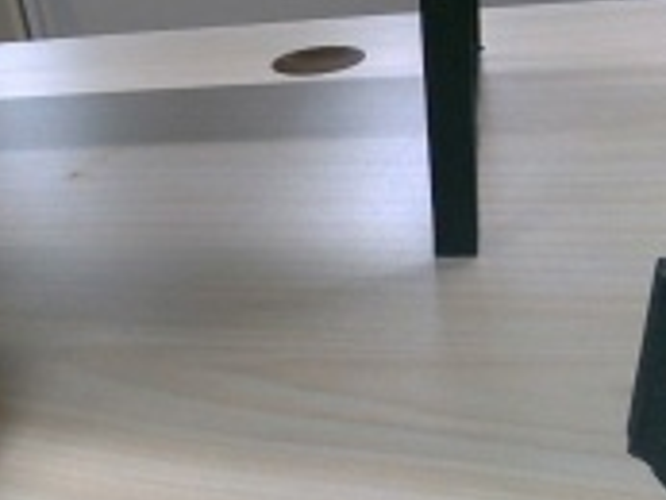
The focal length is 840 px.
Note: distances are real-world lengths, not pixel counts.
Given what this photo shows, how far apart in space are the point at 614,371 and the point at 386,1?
1289 mm

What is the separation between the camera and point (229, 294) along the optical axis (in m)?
0.227

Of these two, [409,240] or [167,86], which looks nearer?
[409,240]

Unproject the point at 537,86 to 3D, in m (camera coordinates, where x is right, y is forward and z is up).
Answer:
(0.081, 0.354, 0.067)

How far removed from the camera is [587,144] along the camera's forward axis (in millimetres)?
302

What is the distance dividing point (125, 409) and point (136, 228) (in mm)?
91

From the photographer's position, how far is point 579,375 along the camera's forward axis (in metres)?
0.192

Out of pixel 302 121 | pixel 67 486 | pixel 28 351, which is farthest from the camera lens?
pixel 302 121

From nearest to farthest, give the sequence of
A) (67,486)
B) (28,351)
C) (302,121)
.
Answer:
1. (67,486)
2. (28,351)
3. (302,121)

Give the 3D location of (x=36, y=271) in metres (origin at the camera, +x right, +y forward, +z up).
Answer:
(-0.090, 0.245, -0.006)

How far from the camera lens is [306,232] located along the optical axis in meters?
0.254

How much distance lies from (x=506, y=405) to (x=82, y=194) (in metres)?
0.174

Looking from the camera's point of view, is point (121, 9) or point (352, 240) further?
point (121, 9)

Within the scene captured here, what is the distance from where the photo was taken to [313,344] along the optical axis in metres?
0.205

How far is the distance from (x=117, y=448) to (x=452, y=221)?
0.107 m

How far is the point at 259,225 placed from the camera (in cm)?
26.1

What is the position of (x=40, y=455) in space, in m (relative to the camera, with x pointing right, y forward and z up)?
(-0.063, 0.174, -0.045)

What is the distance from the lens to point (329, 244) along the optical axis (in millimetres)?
247

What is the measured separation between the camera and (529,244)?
9.54 inches

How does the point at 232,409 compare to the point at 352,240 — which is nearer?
the point at 232,409

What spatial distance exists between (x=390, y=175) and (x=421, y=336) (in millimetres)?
92

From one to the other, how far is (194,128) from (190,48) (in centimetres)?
12.2

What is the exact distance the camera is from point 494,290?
0.733ft
